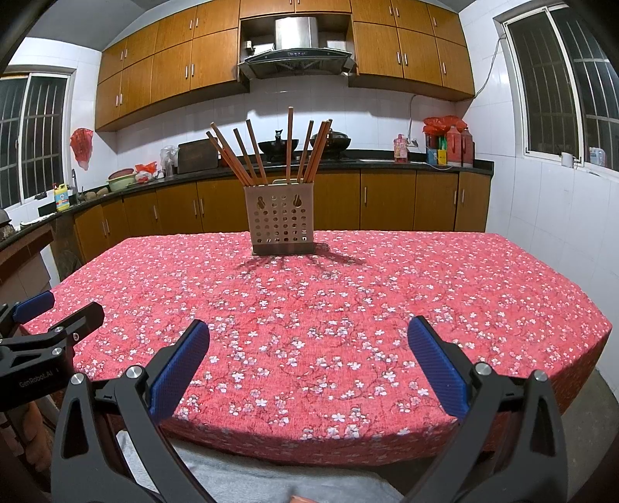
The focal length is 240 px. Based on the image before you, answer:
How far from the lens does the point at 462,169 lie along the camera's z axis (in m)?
1.491

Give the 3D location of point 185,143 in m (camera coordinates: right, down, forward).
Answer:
(-1.153, -1.005, 1.852)

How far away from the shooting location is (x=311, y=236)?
0.479 m

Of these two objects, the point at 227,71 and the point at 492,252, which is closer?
the point at 492,252

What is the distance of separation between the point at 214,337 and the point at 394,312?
23.0 cm

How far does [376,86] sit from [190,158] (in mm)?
1803

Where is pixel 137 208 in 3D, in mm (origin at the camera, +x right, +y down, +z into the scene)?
(-1396, -351, 1557)

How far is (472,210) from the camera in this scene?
5.225 feet

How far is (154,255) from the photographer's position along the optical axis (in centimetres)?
50.5

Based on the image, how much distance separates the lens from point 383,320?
0.281 m

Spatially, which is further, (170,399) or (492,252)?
(492,252)

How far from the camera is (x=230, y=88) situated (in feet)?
5.148

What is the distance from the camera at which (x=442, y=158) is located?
1.750 metres

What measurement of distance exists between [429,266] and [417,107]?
6.957 feet

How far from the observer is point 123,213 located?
1538 millimetres

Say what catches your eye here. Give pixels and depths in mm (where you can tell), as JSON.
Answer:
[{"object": "beige perforated utensil holder", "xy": [279, 223], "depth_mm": 463}, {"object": "white towel", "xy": [252, 476]}, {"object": "red floral cloth", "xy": [348, 295], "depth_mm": 341}]

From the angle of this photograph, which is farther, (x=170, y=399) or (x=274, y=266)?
(x=274, y=266)

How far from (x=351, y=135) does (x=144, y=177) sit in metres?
1.991
